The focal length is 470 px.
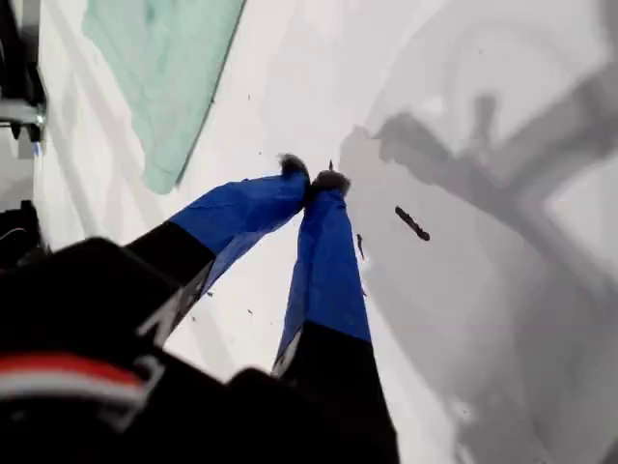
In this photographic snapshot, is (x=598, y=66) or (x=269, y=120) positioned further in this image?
(x=269, y=120)

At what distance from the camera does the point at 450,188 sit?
14.0cm

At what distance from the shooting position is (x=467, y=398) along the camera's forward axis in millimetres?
145

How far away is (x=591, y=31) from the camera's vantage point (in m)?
0.11

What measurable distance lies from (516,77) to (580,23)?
0.059 feet

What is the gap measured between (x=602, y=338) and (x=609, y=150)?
1.76 inches

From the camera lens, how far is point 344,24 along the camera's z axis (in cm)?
16.4

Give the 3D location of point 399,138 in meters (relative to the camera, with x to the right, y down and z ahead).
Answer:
(0.030, -0.030, 0.152)

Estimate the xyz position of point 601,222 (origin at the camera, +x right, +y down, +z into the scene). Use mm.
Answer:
(69, -2, 111)

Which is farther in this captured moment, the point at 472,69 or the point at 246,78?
the point at 246,78

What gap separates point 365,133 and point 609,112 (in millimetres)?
74

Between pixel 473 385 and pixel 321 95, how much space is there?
0.11 m

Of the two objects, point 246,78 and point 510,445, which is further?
point 246,78

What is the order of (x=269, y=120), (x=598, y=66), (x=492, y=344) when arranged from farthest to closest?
(x=269, y=120)
(x=492, y=344)
(x=598, y=66)

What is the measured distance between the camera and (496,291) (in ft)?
0.44

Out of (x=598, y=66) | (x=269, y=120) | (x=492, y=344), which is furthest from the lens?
(x=269, y=120)

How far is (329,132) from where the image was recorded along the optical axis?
176 mm

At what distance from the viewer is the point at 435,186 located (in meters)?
0.14

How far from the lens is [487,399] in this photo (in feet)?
0.46

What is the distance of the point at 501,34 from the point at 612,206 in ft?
0.17

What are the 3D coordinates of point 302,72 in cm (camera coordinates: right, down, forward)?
(-0.1, -6.2, 18.3)

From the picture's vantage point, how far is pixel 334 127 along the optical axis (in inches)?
6.84

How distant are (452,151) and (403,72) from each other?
0.03m
